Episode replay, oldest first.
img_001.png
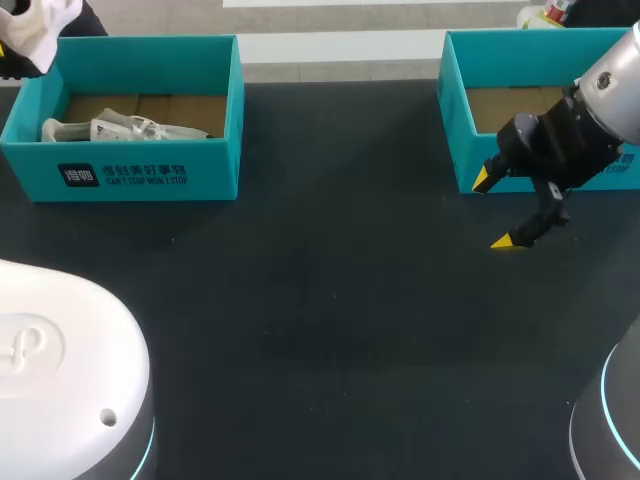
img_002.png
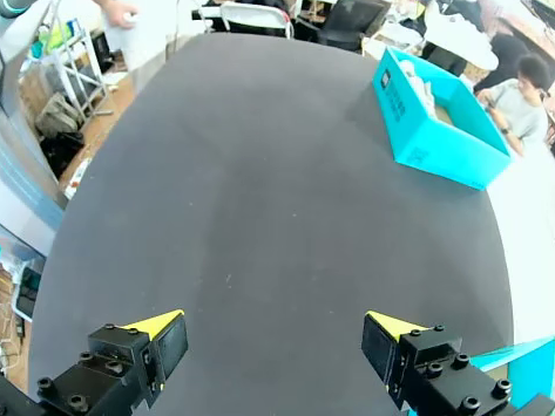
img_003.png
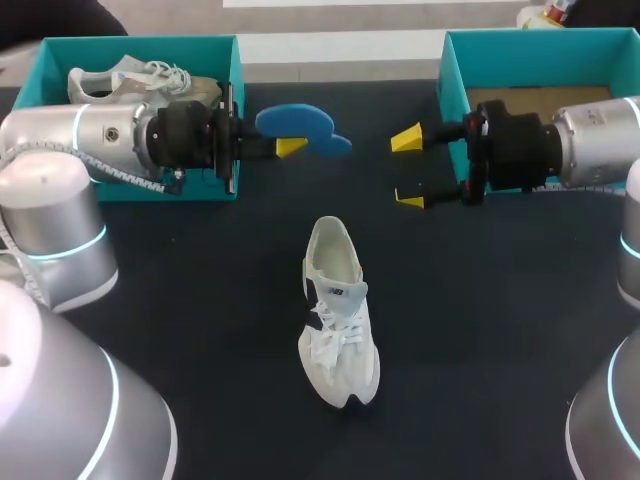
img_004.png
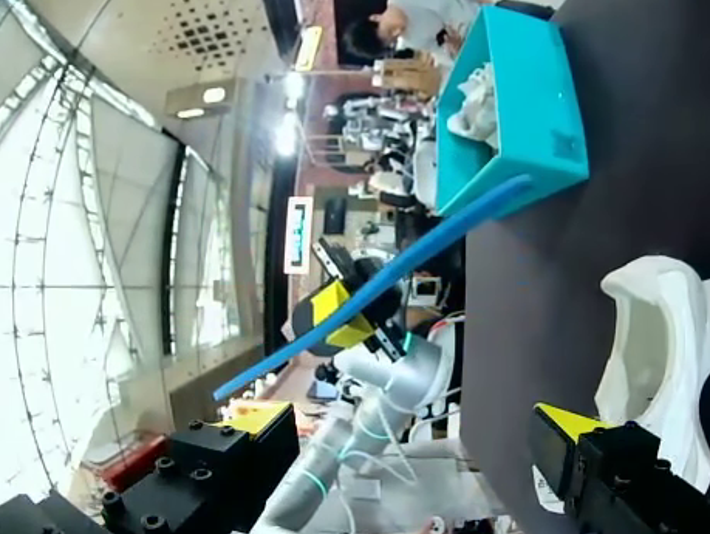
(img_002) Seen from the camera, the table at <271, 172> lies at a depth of four hundred thirty-three millimetres.
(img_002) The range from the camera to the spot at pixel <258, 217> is three hundred eighty-six millimetres.
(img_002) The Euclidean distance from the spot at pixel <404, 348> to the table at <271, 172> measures three hundred eighty-seven millimetres.
